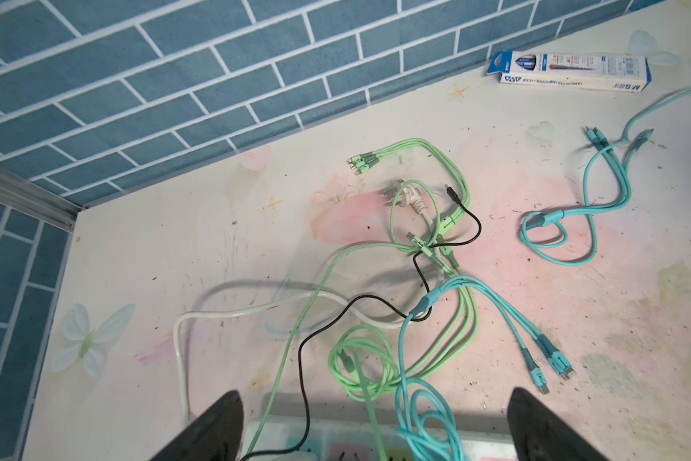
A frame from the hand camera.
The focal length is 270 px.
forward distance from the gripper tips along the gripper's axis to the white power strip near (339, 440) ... 8 cm
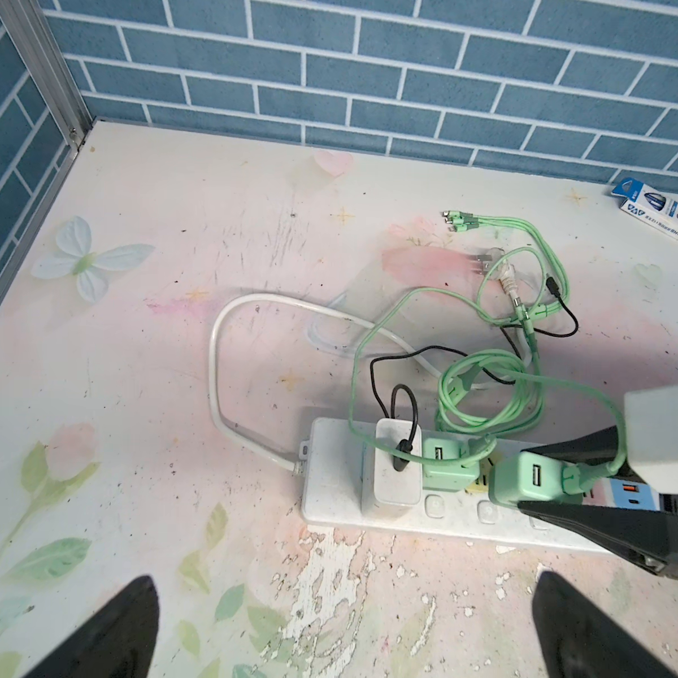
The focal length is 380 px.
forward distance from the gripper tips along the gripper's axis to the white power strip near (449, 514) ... 16 cm
